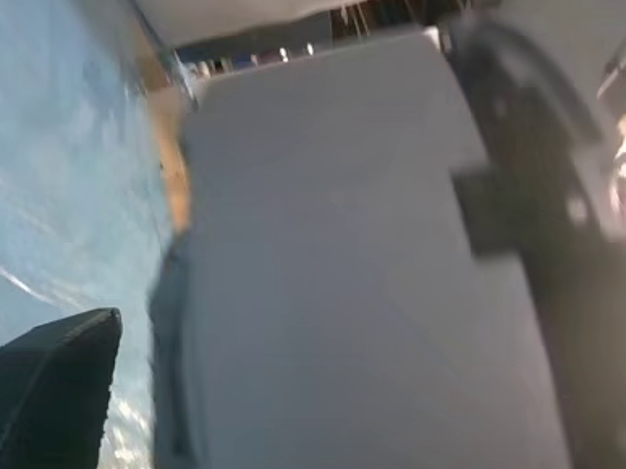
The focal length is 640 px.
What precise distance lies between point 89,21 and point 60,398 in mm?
541

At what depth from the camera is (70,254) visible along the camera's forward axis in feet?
1.039

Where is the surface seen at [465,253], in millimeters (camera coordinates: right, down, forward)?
(15, 2, 66)

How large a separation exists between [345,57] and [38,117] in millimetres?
304

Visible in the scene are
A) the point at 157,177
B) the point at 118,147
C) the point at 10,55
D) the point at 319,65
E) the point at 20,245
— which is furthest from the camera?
the point at 157,177

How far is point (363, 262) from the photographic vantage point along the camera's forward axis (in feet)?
0.212

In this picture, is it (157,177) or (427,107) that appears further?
(157,177)

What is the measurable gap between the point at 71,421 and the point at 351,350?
4.2 cm

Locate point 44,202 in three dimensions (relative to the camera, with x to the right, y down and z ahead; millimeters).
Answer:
(-133, -15, 307)

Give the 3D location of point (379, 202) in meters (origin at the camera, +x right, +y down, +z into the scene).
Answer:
(0.007, -0.003, 0.068)

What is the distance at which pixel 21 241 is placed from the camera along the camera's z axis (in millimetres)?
265

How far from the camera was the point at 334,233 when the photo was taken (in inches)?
2.61

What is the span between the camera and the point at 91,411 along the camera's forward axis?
8.8cm

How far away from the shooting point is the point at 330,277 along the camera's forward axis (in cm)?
6.4

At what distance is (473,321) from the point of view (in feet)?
0.209

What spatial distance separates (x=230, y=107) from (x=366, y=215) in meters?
0.025

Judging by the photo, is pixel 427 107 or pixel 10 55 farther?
pixel 10 55

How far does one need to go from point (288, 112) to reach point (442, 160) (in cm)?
2.0

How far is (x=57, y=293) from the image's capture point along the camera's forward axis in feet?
0.926

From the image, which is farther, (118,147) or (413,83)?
(118,147)

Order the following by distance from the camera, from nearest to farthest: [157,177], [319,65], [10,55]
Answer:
[319,65] < [10,55] < [157,177]

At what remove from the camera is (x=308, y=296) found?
6.4 centimetres
